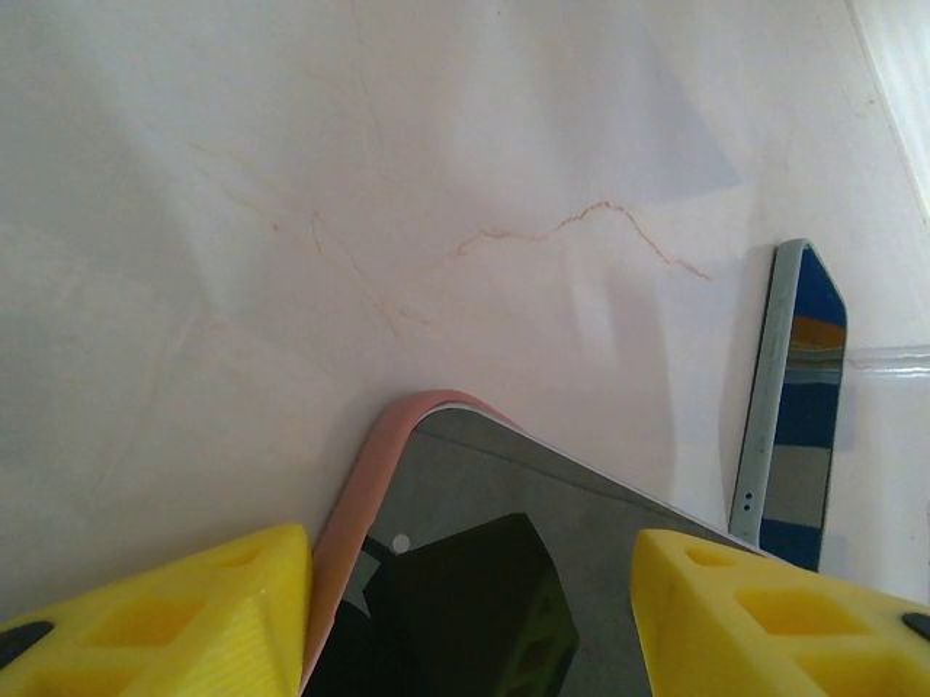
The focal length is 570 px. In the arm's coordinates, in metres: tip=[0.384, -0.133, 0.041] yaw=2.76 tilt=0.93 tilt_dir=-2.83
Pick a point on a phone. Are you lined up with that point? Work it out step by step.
Phone: at (581, 567)
Going straight down, the gripper lands at: (424, 546)
Gap right in the picture ≈ 0.039 m
Gap up in the picture ≈ -0.010 m
Picture right, in the arm's axes = (cos(yaw), sin(yaw)) = (cos(2.76), sin(2.76)) = (-0.928, 0.372)
Picture up, in the arm's axes = (-sin(yaw), cos(yaw)) = (-0.372, -0.928)
Move = gap right * picture right + gap up * picture up = 0.039 * (-0.928, 0.372) + (-0.010) * (-0.372, -0.928) = (-0.032, 0.024) m
Target = tip + move = (0.384, -0.133) + (-0.032, 0.024) = (0.352, -0.109) m
Length of the move = sqrt((-0.032)^2 + 0.024^2) = 0.040 m
Lined up (within 0.02 m)? 0.040 >= 0.02, so no
